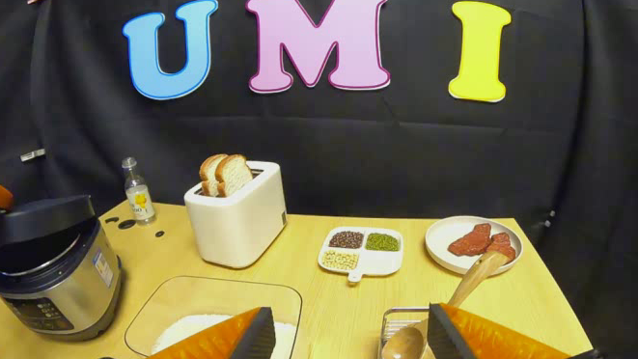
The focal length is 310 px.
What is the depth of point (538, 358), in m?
0.074
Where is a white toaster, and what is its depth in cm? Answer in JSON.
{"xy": [235, 221], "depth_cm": 52.1}
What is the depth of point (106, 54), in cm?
70.2
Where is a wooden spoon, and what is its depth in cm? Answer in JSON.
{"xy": [403, 353], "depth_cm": 28.3}
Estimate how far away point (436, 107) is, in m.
0.773
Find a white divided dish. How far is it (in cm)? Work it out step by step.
Location: (377, 262)
Edges: (317, 255), (402, 255)
Size in the image = 402 - 317 = 85 px
Real size ≈ 16.8 cm
Distance = focal length · real size / size in the image = 310 · 16.8 / 85 = 61.3 cm
